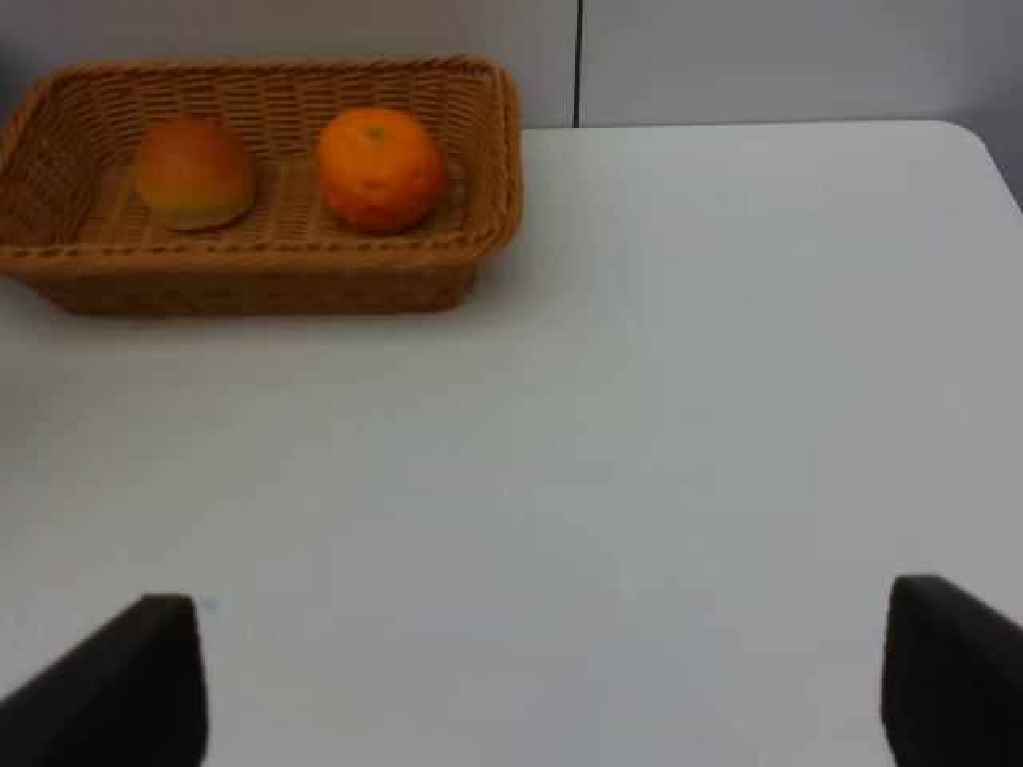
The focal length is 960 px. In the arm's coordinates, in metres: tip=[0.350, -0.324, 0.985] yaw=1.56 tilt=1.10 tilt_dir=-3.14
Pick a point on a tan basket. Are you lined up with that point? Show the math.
Tan basket: pixel (480, 242)
Where the gripper would land if lowered straight down: below the picture
Gap right in the picture ≈ -0.024 m
Gap up in the picture ≈ 0.315 m
Picture right, in the arm's axes = (cos(yaw), sin(yaw)) = (cos(1.56), sin(1.56)) = (0.011, 1.000)
Picture up, in the arm's axes = (-sin(yaw), cos(yaw)) = (-1.000, 0.011)
Move = gap right × picture right + gap up × picture up = -0.024 × (0.011, 1.000) + 0.315 × (-1.000, 0.011) = (-0.315, -0.021) m
Goal = tip + move = (0.350, -0.324) + (-0.315, -0.021) = (0.035, -0.345) m
Length of the move = √((-0.315)² + (-0.021)²) = 0.316 m
Lined up (within 0.02 m)? 0.316 ≥ 0.02, so no
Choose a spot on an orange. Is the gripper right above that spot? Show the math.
Orange: pixel (379, 168)
Where the gripper would land if lowered straight down: below the picture
Gap right in the picture ≈ -0.082 m
Gap up in the picture ≈ 0.387 m
Picture right, in the arm's axes = (cos(yaw), sin(yaw)) = (cos(1.56), sin(1.56)) = (0.011, 1.000)
Picture up, in the arm's axes = (-sin(yaw), cos(yaw)) = (-1.000, 0.011)
Move = gap right × picture right + gap up × picture up = -0.082 × (0.011, 1.000) + 0.387 × (-1.000, 0.011) = (-0.388, -0.078) m
Goal = tip + move = (0.350, -0.324) + (-0.388, -0.078) = (-0.038, -0.402) m
Length of the move = √((-0.388)² + (-0.078)²) = 0.396 m
Lined up (within 0.02 m)? 0.396 ≥ 0.02, so no
